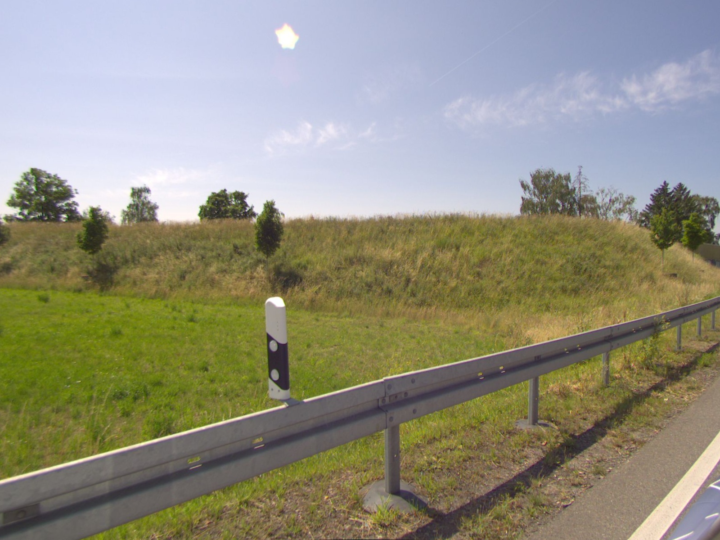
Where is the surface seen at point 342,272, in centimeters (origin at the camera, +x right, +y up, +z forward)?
(-122, -20, 3152)

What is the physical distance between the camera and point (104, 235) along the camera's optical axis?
3787cm

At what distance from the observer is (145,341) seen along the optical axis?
1714cm

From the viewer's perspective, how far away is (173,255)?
1482 inches

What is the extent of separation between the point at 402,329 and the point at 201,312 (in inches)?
485

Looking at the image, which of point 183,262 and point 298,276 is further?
point 183,262

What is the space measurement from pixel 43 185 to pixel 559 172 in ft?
259

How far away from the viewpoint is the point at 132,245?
39584 millimetres

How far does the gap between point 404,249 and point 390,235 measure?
8.27 ft

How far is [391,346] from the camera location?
17.9 metres

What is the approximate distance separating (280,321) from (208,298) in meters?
9.09

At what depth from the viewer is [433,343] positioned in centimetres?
1848

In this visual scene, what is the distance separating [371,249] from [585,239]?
16.7 metres

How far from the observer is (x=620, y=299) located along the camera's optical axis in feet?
92.9

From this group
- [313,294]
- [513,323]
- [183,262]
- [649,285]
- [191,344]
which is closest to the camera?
[191,344]

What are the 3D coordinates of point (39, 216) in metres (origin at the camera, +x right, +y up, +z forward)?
(-43.78, 7.06, 61.60)

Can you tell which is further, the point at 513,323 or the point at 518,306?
the point at 518,306

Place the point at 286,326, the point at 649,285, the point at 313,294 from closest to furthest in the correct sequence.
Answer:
the point at 286,326, the point at 313,294, the point at 649,285

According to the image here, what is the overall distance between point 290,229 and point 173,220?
12990mm

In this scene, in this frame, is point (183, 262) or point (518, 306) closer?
point (518, 306)

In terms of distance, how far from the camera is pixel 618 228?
37832 mm

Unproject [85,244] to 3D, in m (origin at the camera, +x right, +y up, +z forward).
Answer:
(-22.45, 2.03, 36.90)

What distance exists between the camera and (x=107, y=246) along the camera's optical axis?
40.9 meters
